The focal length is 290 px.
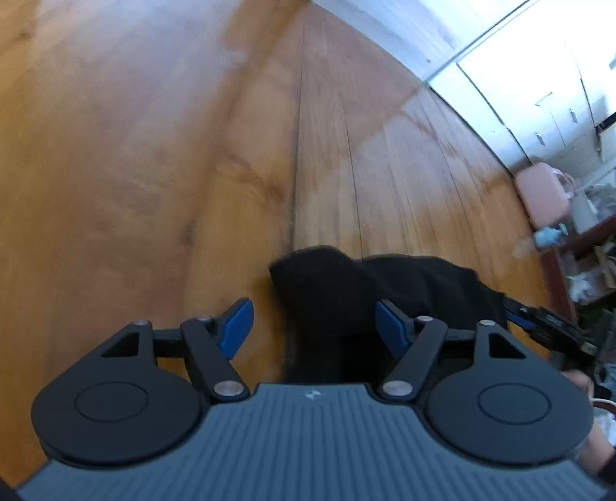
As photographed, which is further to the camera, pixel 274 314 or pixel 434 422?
pixel 274 314

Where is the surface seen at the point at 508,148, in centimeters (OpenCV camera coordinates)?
(84.8, -44.8, 95.2)

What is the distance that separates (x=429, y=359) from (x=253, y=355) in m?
0.105

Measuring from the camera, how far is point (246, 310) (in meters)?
0.135

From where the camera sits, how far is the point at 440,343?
8.4 centimetres

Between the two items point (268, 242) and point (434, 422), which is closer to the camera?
point (434, 422)

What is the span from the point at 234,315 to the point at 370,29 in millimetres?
850

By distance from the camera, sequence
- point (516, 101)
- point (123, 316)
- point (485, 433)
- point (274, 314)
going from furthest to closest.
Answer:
point (516, 101), point (274, 314), point (123, 316), point (485, 433)

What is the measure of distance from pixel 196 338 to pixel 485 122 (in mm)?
1180

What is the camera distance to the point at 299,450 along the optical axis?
0.149ft

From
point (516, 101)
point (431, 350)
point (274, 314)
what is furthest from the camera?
point (516, 101)

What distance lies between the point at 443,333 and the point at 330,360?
87mm

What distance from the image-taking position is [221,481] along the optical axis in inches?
1.45

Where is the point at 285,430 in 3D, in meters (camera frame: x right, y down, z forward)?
(-0.005, 0.036, 0.051)

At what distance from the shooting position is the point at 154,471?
0.036 meters

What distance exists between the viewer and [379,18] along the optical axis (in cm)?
58.4

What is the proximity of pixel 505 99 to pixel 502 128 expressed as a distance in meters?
0.134

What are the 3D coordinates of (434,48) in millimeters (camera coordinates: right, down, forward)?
(380, -622, 647)

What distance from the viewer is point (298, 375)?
15.8 centimetres

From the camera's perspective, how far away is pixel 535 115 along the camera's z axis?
79.3 centimetres

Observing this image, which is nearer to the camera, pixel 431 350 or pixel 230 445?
pixel 230 445

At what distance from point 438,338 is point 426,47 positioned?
91.1 centimetres

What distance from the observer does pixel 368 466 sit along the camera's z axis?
41mm
